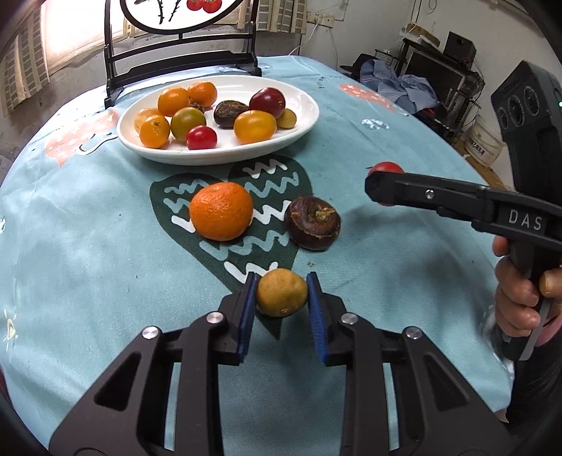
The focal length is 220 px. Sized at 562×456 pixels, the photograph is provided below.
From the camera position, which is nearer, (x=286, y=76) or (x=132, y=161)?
(x=132, y=161)

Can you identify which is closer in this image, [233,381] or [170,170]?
[233,381]

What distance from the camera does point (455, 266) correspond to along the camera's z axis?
6.15 inches

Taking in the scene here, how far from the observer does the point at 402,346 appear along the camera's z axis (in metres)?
0.060

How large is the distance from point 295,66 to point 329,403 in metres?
0.681

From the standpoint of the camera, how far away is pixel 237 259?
145 mm

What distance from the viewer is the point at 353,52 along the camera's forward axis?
41.27 inches

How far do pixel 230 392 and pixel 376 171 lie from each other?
153mm

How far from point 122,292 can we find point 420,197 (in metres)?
0.193

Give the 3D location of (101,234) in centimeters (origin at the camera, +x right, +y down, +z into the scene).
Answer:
(-15.0, 1.0, 13.5)

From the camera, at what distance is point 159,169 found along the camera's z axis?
185 mm

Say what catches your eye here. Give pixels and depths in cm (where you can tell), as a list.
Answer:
- white oval plate (301,121)
- orange mandarin (221,211): 13.2 cm
- small yellow-brown fruit (281,297): 10.3 cm
- dark brown fruit (312,222): 14.9 cm

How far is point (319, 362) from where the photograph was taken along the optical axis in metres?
0.107

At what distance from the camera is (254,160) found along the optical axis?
211 millimetres

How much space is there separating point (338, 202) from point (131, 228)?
18.0cm

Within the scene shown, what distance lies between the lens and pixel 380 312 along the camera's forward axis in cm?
12.9

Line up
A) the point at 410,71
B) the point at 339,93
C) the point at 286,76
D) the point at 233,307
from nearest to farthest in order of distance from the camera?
the point at 233,307 < the point at 339,93 < the point at 286,76 < the point at 410,71

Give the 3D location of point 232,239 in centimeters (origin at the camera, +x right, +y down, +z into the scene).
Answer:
(-3.3, 1.1, 14.3)
